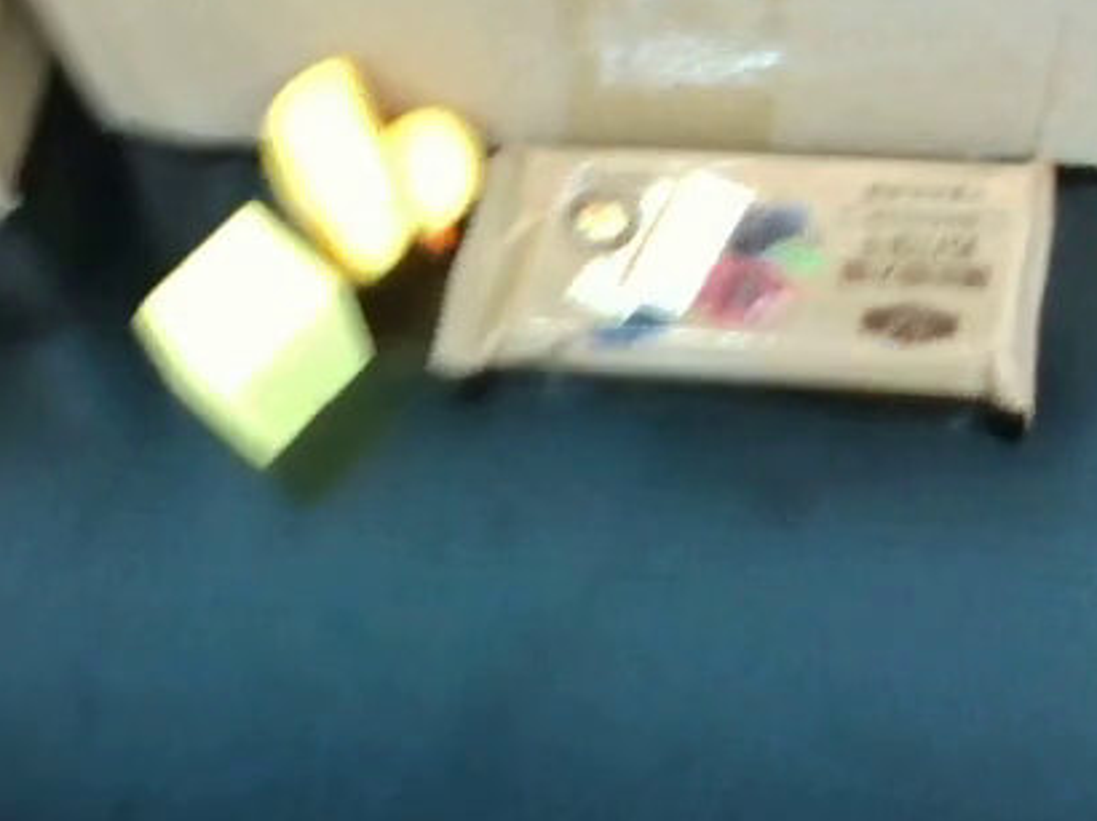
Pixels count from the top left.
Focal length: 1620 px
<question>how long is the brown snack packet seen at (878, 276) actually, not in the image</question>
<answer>about 135 mm</answer>
